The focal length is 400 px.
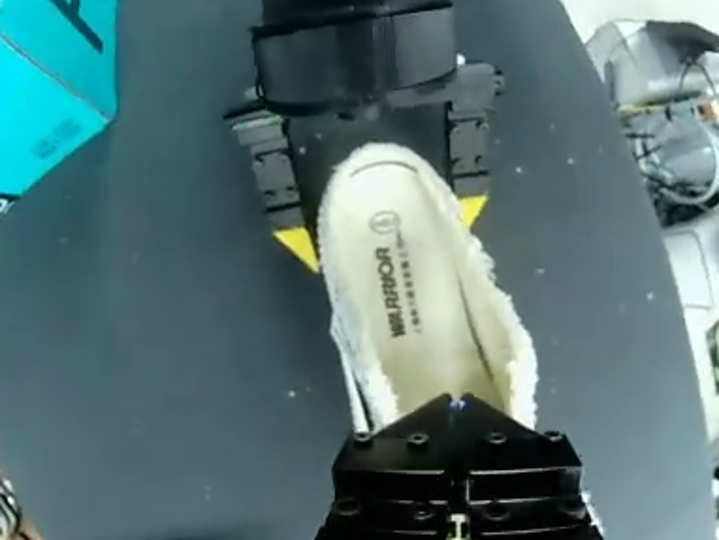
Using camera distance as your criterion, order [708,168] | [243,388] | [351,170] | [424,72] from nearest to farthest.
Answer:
[424,72] → [351,170] → [243,388] → [708,168]

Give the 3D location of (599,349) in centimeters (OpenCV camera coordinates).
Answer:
(17.5, 6.1, 25.3)

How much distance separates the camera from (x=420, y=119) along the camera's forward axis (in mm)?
252

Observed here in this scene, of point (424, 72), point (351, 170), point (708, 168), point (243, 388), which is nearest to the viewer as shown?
point (424, 72)

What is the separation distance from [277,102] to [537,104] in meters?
0.222

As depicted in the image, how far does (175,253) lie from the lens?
248 millimetres

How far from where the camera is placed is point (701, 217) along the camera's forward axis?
28.19 inches

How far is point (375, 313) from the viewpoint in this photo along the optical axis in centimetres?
22.2

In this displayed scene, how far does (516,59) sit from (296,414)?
0.300m

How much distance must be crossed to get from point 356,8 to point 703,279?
3.343ft

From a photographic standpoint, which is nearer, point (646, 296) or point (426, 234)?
point (426, 234)

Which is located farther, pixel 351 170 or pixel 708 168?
pixel 708 168

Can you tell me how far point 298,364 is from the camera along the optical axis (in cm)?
24.9

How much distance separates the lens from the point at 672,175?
79.6cm

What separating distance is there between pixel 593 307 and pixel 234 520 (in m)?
0.313

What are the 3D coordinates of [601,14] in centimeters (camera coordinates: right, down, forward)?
(80.9, -93.8, 101.4)

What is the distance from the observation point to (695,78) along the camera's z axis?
689mm

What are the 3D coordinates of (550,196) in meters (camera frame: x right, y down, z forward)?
(0.133, -0.052, 0.253)

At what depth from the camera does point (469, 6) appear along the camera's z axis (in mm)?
254

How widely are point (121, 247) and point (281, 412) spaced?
6.24 inches

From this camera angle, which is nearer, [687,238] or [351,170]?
[351,170]

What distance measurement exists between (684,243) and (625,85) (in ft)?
1.390

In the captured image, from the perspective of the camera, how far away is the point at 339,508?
72mm
